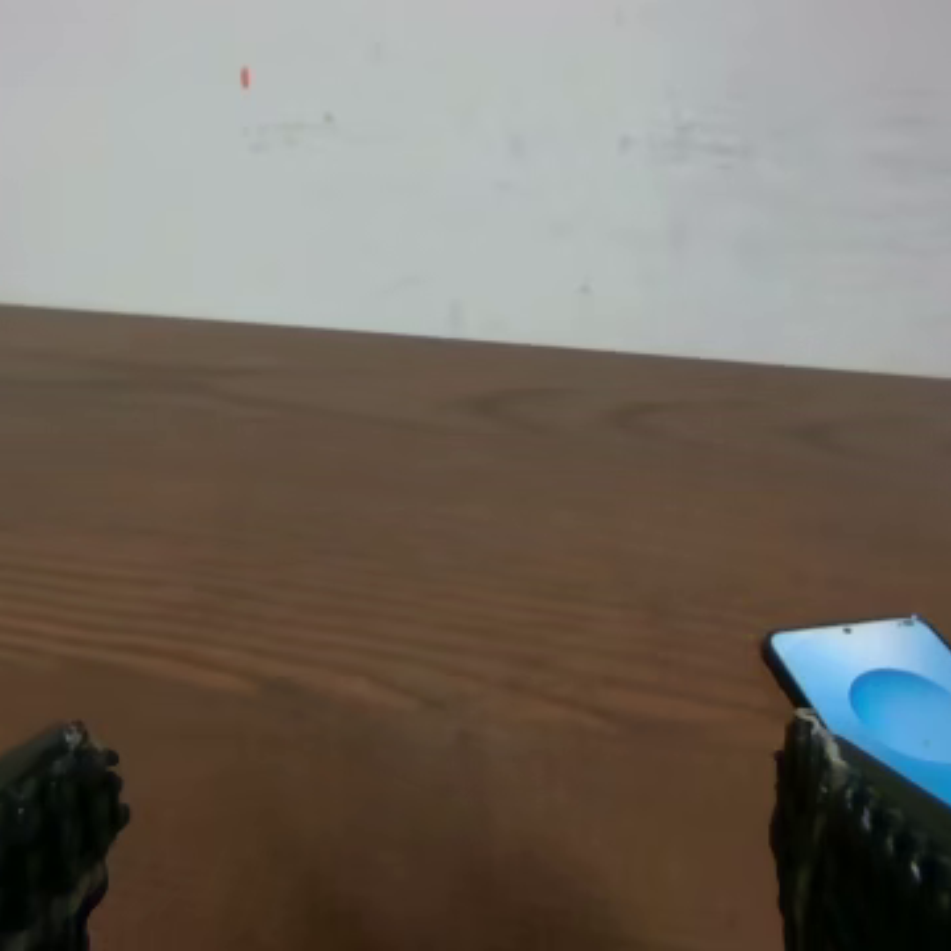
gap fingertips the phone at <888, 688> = 283 mm.
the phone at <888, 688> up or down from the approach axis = Down.
